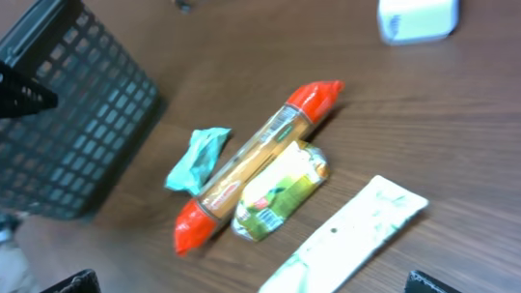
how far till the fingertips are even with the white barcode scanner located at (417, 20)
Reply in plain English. Counting only the direction the gripper points, the white barcode scanner located at (417, 20) is ahead of the jaw tips by 38.0cm.
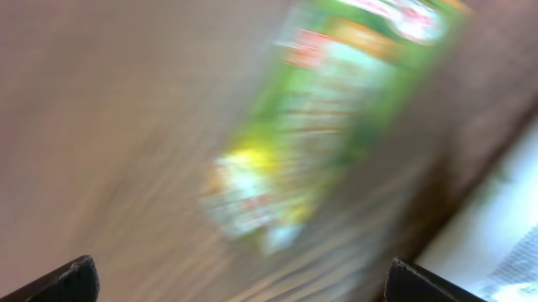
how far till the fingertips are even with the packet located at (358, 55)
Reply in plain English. Counting only the direction the gripper points, the packet located at (358, 55) is ahead of the jaw tips by 10.8cm.
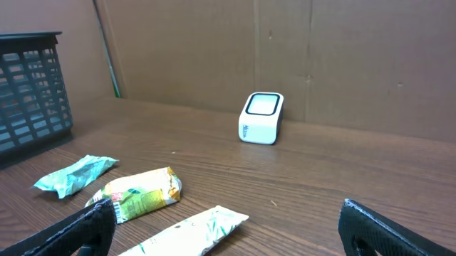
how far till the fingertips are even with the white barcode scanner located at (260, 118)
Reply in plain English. Counting only the direction the gripper points, the white barcode scanner located at (260, 118) is ahead of the jaw tips by 41.3cm.
